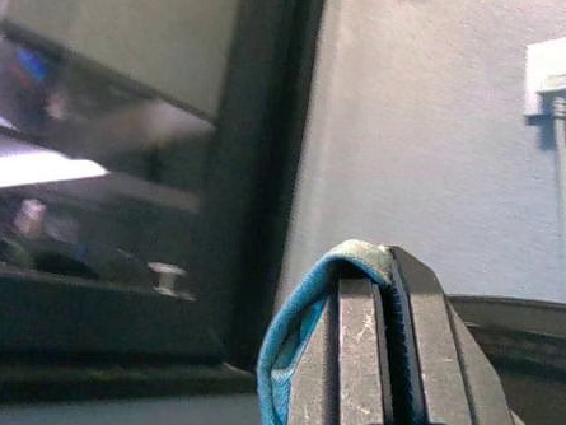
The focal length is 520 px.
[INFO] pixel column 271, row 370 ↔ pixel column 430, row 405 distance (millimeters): 44
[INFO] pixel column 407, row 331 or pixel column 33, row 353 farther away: pixel column 33, row 353
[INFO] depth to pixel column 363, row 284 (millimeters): 89
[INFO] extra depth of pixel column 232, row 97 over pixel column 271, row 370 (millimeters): 621
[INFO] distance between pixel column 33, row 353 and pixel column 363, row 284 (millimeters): 508
